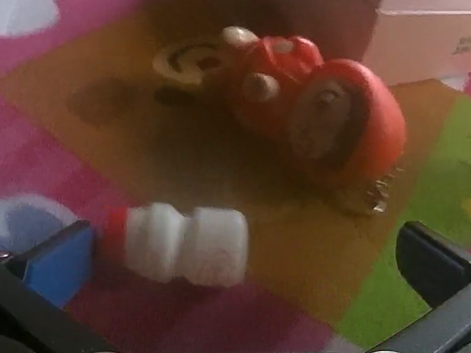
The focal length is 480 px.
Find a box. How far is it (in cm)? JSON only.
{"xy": [411, 32], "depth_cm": 25.1}
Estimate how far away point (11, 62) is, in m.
0.243
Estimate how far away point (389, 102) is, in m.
0.181
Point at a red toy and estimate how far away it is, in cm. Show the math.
Location: (333, 118)
Endpoints: (274, 141), (340, 59)
Size in pixels = √((340 - 274)² + (141 - 59)²) = 105 px
Real size ≈ 4.2 cm
Distance from the camera = focal length · real size / size in pixels = 480 · 4.2 / 105 = 19.2 cm
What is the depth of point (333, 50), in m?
0.272
